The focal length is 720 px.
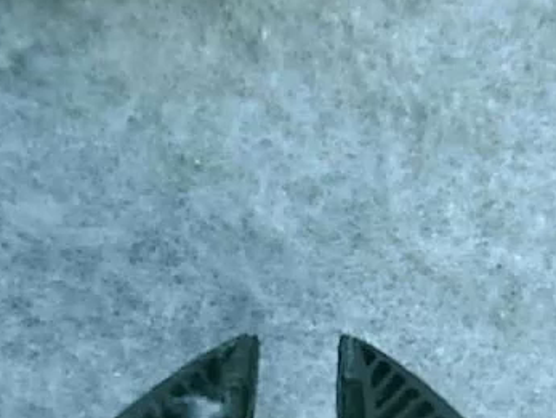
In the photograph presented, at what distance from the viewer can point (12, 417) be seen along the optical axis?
0.416 ft

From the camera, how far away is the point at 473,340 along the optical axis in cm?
13.1

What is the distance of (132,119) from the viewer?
0.134m

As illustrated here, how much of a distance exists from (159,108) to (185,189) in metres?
0.016

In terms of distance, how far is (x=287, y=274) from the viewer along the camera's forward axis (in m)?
0.131

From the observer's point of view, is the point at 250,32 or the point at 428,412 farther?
the point at 250,32

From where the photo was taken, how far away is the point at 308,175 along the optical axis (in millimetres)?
134

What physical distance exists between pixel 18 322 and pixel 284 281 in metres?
0.047

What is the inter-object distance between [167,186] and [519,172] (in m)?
0.066

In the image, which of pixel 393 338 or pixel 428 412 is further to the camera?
pixel 393 338

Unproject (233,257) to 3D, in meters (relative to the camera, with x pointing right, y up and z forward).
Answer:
(-0.008, -0.009, 0.132)

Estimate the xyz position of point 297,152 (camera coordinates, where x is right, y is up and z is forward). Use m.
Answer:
(0.004, 0.010, 0.134)

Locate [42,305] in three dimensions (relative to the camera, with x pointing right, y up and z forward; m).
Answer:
(-0.041, -0.017, 0.129)

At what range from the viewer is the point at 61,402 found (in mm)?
127

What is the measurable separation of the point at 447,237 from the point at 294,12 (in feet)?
0.170

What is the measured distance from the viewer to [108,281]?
0.130 meters

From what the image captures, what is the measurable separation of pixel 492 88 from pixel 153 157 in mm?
66

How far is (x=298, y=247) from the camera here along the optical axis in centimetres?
13.2

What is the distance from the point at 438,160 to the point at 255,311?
0.044m

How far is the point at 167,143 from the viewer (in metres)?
0.134

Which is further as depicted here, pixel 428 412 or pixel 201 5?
pixel 201 5
